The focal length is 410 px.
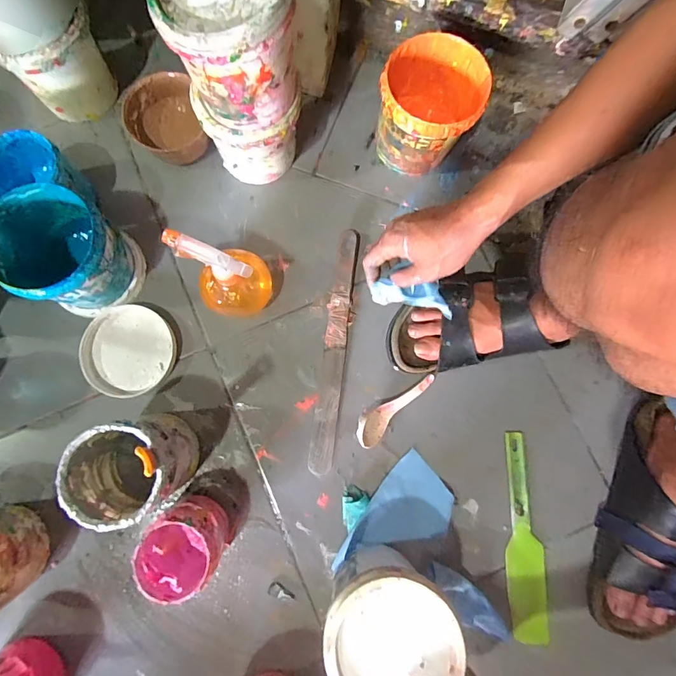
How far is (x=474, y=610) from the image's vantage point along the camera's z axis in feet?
1.655

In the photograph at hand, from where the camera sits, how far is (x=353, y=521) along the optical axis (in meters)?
0.514

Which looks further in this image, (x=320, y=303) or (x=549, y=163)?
(x=320, y=303)

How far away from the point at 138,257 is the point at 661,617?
0.767m

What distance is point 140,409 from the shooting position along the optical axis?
0.507 metres

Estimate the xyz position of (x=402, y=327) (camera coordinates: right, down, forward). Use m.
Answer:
(0.083, -0.015, 0.534)

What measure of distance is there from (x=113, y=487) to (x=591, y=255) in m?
0.509

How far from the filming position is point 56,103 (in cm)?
54.0

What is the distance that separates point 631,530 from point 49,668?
2.212ft

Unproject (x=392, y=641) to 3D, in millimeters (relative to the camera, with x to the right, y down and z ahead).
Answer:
(49, 282, 396)

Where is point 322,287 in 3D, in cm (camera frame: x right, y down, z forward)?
(-2.2, -7.1, 55.6)

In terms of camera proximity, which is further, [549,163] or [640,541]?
[640,541]

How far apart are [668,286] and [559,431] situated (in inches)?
18.38

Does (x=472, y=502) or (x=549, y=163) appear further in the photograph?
(x=472, y=502)

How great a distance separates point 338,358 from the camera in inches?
21.61

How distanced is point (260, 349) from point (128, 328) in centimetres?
17.6

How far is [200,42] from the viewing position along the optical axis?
0.320m

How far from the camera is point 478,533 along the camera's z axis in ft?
1.736

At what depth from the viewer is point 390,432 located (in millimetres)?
542

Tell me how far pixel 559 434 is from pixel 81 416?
62.4cm

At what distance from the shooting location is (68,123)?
0.555m
